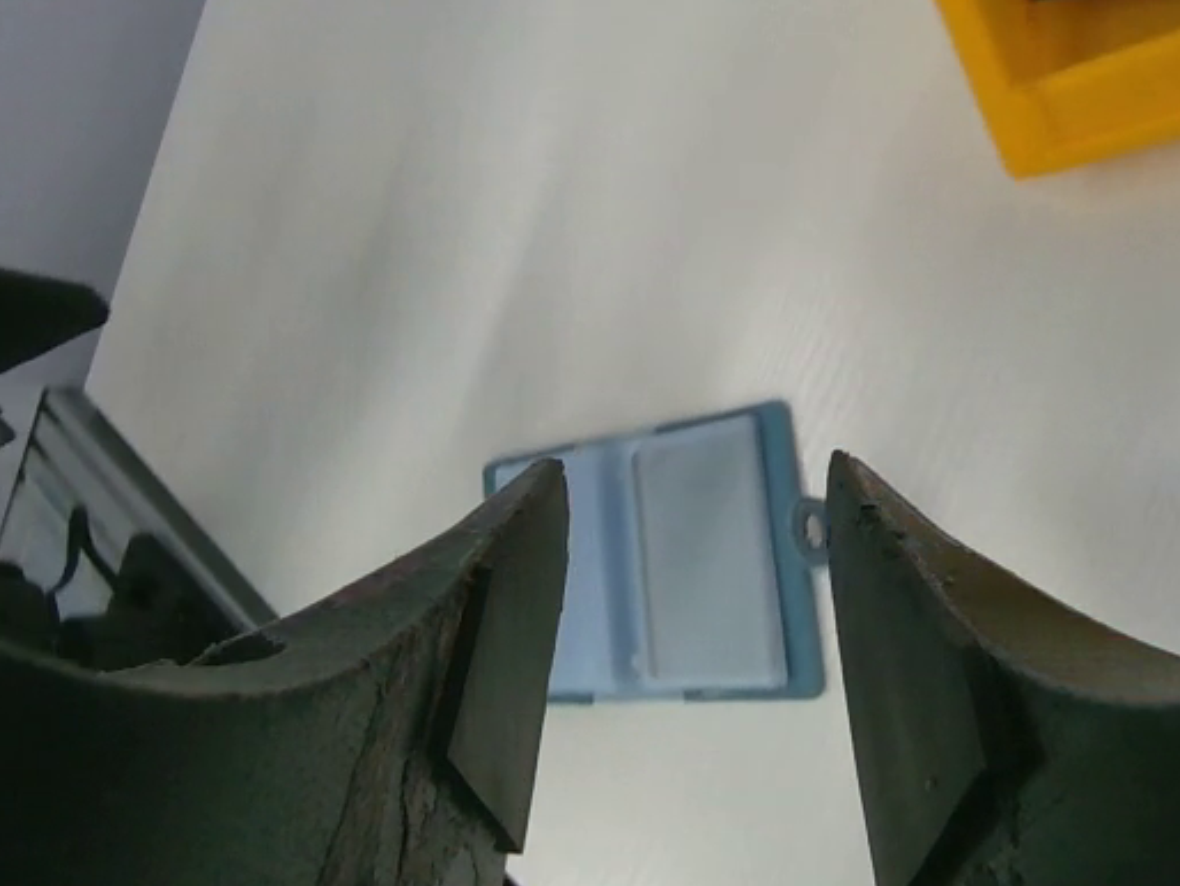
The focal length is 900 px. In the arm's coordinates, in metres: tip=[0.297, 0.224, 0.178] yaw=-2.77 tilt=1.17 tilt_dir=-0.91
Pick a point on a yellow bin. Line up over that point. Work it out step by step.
Yellow bin: pixel (1084, 76)
Going straight down, the gripper lands at: (992, 510)
Offset right in the picture ≈ 0.047 m
Offset up in the picture ≈ 0.112 m
Picture right, in the arm's axes = (cos(yaw), sin(yaw)) = (cos(-2.77), sin(-2.77)) = (-0.932, -0.363)
Picture up, in the arm's axes = (-sin(yaw), cos(yaw)) = (0.363, -0.932)
Move = offset right × picture right + offset up × picture up = 0.047 × (-0.932, -0.363) + 0.112 × (0.363, -0.932) = (-0.003, -0.121) m
Target = tip + move = (0.297, 0.224) + (-0.003, -0.121) = (0.294, 0.103) m
Length of the move = √((-0.003)² + (-0.121)²) = 0.121 m
Lined up before the move (within 0.02 m)? 0.121 ≥ 0.02, so no
